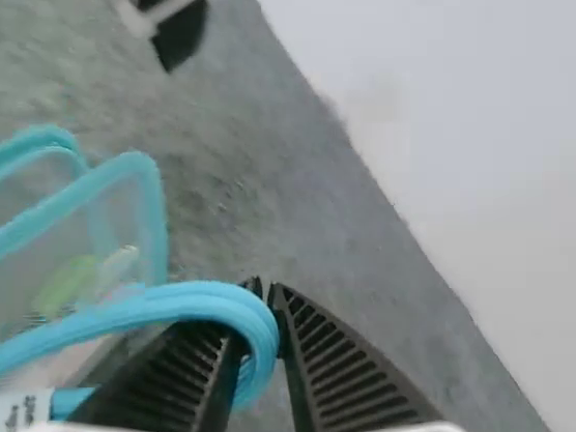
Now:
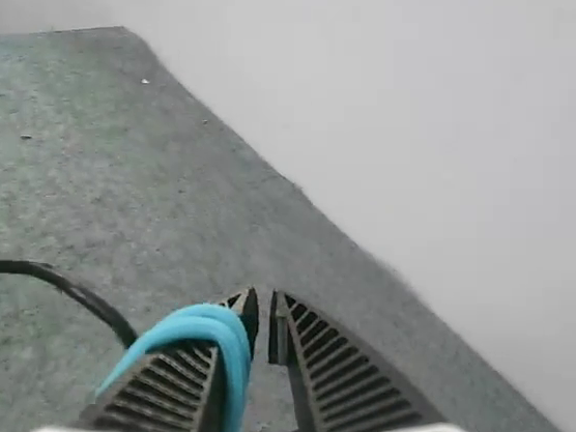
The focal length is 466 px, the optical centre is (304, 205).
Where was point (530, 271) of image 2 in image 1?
[453, 125]
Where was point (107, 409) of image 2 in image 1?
on the gripper
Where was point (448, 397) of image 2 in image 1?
[356, 219]
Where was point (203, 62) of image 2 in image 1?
out of view
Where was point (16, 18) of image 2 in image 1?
out of view
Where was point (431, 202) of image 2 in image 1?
[385, 44]
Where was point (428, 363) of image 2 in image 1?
[345, 190]
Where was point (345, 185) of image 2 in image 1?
[304, 13]
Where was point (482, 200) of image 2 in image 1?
[432, 49]
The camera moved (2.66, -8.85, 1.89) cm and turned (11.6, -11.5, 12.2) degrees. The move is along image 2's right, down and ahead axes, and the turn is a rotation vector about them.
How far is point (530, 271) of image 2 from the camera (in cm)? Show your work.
Same point in image 1: (453, 125)
Lens distortion: small
Without the rotation = (453, 125) rotated by (-11.6, 11.5, -12.2) degrees = (547, 175)
Disparity in y = 175 - 271 = -96 px
Pixels from centre = 175 - 205 = -30 px
Depth = (focal length * move down - pixels from centre * move ahead) / disparity = (466 * (-8.85) - (-30) * 1.89) / (-96) = (-4124.1 - (-56.7)) / (-96) = -4067.4 / (-96) = 42.4 cm
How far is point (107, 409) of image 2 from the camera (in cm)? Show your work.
Same point in image 1: it moves with the camera, so can't triangulate
Depth by eye ≈ 8.1 cm
